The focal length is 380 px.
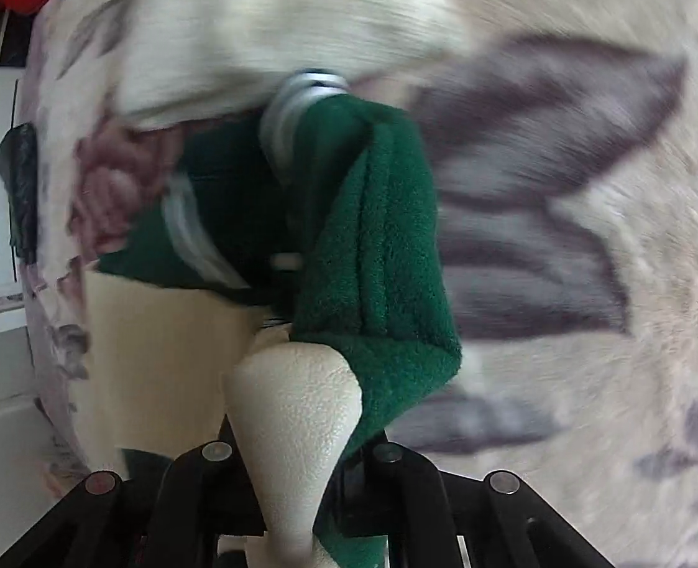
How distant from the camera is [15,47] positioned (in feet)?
3.039

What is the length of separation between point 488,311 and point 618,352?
0.330 feet

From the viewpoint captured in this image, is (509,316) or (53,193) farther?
(53,193)

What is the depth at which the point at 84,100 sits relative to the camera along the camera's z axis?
0.441m

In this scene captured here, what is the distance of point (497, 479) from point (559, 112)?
0.225 meters

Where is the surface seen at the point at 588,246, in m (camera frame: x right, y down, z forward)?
(0.156, -0.023, 0.211)

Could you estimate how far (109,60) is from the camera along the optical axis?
0.398 meters

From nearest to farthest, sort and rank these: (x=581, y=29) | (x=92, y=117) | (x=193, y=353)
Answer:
1. (x=581, y=29)
2. (x=193, y=353)
3. (x=92, y=117)

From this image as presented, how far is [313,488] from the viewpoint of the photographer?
0.230ft

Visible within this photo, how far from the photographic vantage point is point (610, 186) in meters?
0.199

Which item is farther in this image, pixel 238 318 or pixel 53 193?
pixel 53 193

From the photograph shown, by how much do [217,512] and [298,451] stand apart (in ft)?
0.078

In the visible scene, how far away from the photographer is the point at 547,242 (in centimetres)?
22.5

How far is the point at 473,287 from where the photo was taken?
247 mm

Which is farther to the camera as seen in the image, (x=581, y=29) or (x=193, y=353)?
(x=193, y=353)

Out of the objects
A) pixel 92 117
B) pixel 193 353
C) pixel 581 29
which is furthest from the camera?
pixel 92 117

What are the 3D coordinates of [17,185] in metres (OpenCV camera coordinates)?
(-0.712, -0.217, 0.575)

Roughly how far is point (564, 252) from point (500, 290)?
1.99 inches

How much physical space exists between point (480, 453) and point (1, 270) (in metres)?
1.699

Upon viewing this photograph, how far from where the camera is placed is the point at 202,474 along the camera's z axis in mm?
71

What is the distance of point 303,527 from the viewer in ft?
0.226

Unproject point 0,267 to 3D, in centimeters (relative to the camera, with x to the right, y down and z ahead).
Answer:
(-138.5, -5.9, 105.2)

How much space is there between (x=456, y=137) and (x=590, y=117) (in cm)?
9.6
